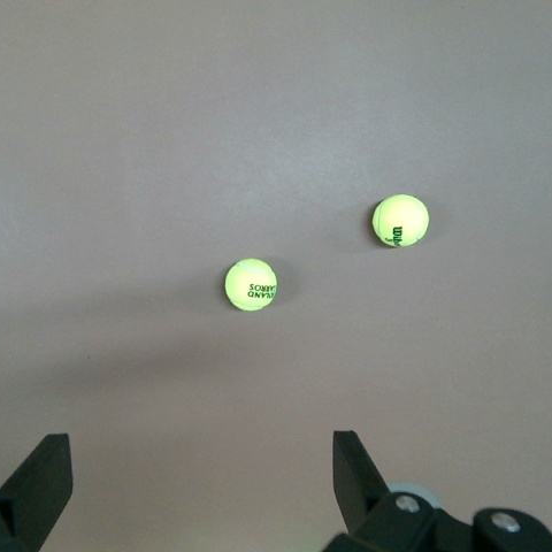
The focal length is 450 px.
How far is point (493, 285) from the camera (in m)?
0.621
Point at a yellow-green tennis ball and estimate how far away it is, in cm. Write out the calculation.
Location: (250, 286)
Opposite edges: (225, 284), (276, 284)
Span in the image = 276 - 225 = 51 px
Physical span ≈ 6.6 cm
Distance from the camera = focal length × physical span / span in the image = 450 × 6.6 / 51 = 58.2 cm
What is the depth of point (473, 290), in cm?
62.2
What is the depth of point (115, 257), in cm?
62.4
